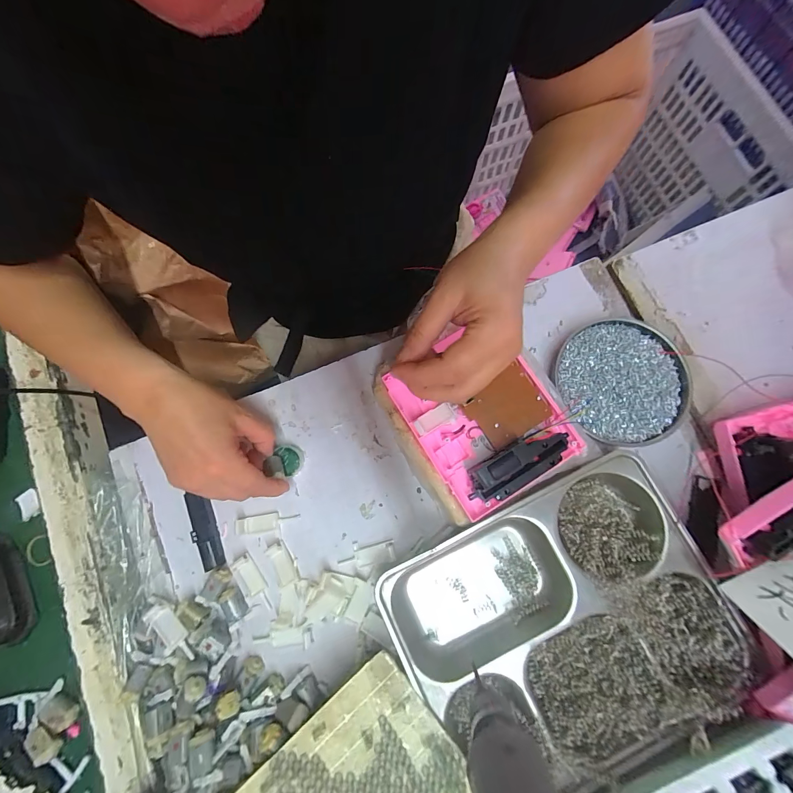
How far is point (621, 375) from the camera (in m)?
0.344
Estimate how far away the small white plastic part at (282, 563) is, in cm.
33.9
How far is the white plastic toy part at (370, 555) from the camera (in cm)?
34.1
